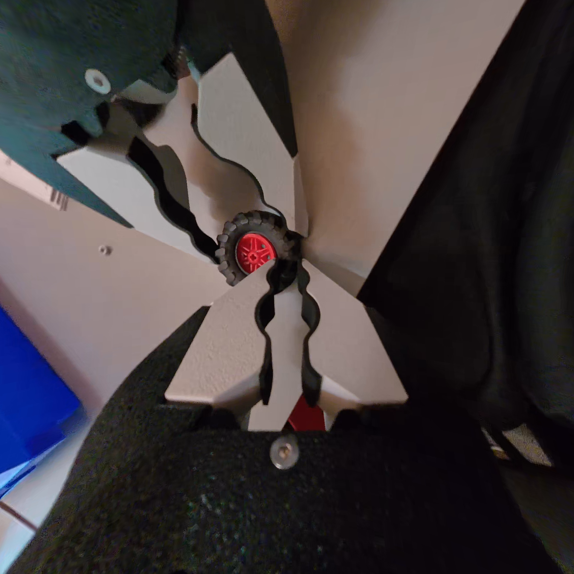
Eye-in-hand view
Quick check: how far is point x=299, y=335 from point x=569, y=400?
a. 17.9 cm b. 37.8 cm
a
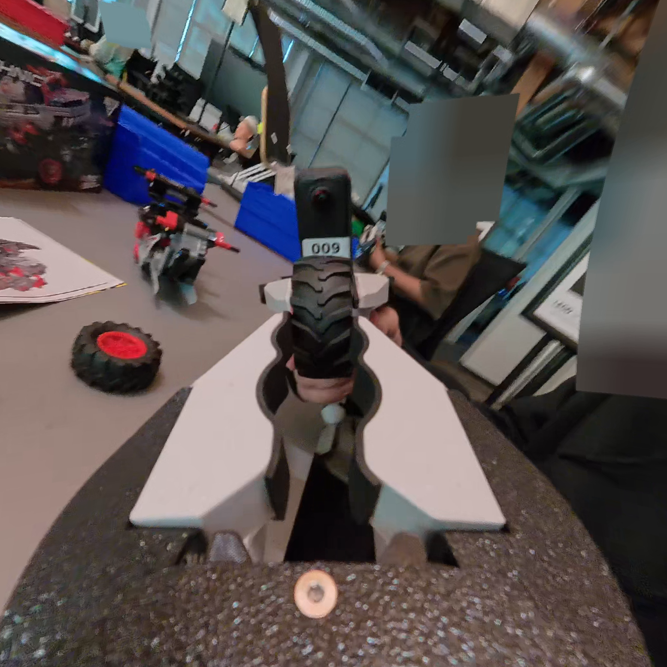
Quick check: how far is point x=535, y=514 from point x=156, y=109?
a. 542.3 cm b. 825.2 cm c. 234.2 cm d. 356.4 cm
d
